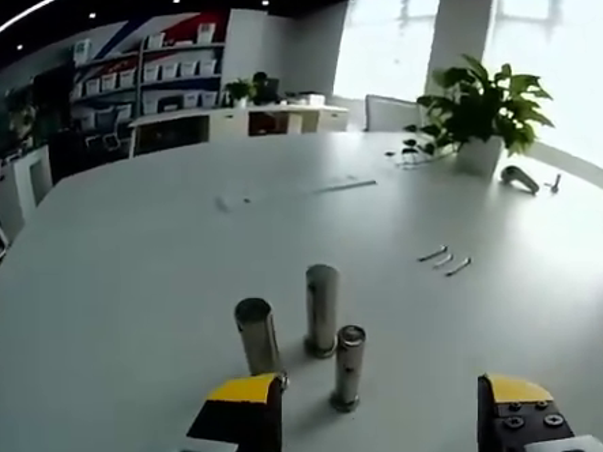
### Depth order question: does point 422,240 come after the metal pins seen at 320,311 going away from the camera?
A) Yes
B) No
A

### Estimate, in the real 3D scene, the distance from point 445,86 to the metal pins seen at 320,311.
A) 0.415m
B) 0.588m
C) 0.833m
C

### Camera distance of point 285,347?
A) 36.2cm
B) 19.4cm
B

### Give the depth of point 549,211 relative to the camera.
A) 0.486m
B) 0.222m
A

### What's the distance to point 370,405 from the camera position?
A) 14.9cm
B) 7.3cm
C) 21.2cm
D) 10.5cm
A

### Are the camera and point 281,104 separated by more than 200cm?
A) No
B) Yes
B

